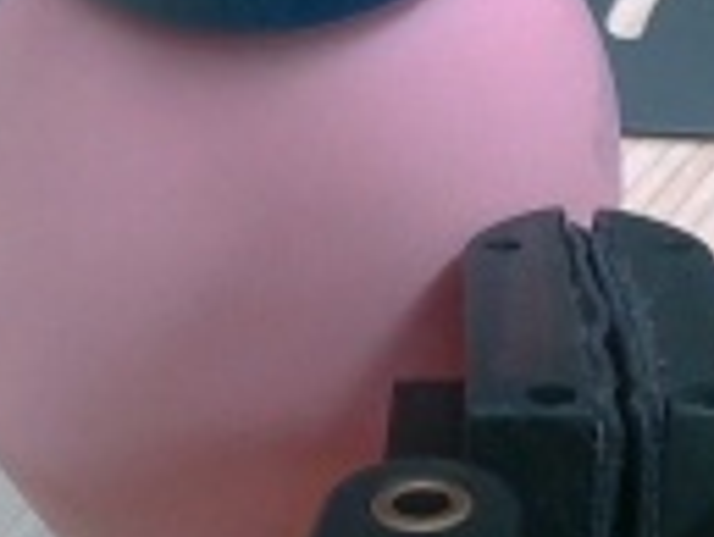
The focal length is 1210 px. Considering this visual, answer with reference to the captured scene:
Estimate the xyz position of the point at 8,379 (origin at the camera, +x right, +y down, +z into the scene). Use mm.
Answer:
(-31, 10, 112)

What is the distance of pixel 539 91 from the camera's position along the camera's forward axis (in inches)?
4.21

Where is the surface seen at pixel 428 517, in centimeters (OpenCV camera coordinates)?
(0.5, 1.5, 7.4)

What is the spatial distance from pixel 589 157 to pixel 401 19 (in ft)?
0.12

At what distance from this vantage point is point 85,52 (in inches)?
3.66

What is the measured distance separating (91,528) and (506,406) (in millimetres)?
67

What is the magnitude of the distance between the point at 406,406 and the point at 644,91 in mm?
147

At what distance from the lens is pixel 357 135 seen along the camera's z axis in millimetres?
96

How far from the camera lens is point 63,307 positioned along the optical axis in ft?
0.34

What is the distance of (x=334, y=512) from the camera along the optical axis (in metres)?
0.07

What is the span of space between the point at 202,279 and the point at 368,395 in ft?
0.07

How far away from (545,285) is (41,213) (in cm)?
4.1

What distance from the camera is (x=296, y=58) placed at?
0.09 meters

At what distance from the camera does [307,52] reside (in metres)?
0.09

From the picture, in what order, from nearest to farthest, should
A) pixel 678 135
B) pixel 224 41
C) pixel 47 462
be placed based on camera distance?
pixel 224 41 → pixel 47 462 → pixel 678 135

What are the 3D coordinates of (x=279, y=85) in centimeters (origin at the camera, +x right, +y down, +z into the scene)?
(-0.6, -1.4, 9.2)

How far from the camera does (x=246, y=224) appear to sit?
97 mm

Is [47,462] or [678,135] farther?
[678,135]

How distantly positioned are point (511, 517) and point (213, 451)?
0.05 meters

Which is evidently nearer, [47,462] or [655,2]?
[47,462]

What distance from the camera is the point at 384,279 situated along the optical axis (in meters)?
0.10

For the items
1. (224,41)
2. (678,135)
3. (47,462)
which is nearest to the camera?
(224,41)

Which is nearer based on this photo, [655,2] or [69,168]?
[69,168]
